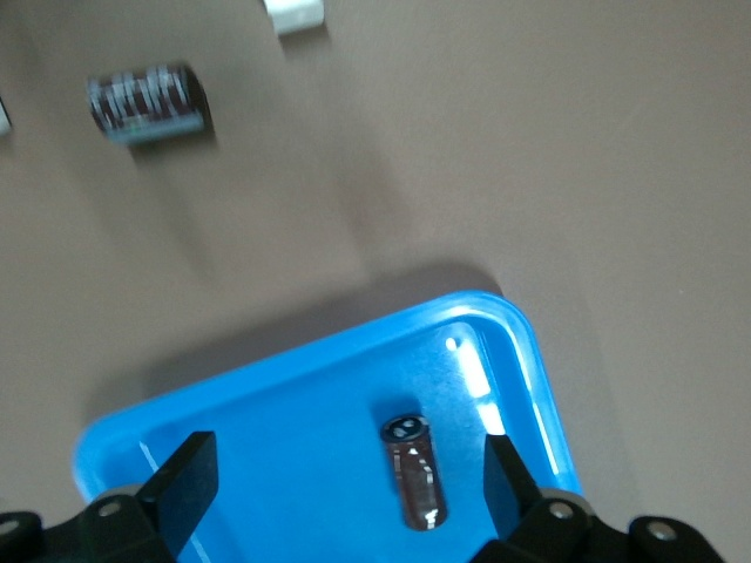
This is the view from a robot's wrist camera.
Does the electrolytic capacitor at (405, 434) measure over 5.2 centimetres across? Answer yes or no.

no

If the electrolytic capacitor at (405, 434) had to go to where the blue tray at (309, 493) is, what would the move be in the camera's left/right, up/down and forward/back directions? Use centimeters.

5.9 centimetres left, 4.6 centimetres down, 2.7 centimetres forward

